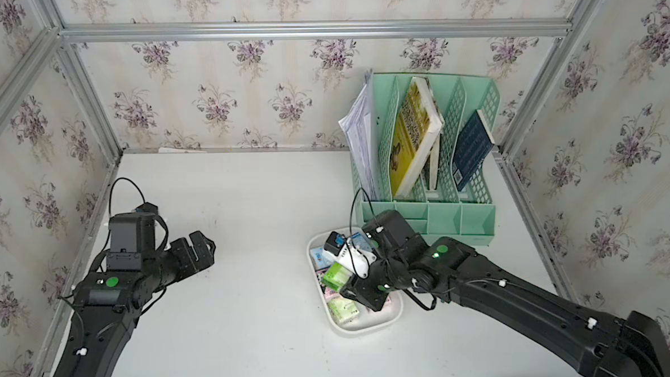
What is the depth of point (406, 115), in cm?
103.9
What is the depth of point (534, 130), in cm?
116.0
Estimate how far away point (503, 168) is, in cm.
122.1
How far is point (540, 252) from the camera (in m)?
1.03
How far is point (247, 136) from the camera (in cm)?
123.3
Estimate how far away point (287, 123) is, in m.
1.21
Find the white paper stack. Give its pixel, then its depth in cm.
(358, 123), 87.9 cm
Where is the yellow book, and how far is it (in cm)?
(419, 122), 96.1 cm
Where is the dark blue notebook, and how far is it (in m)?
(474, 143), 1.061 m
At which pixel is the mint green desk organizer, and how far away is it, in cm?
(438, 199), 112.2 cm
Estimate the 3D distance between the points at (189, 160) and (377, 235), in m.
0.78
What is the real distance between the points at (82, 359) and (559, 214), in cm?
109.6
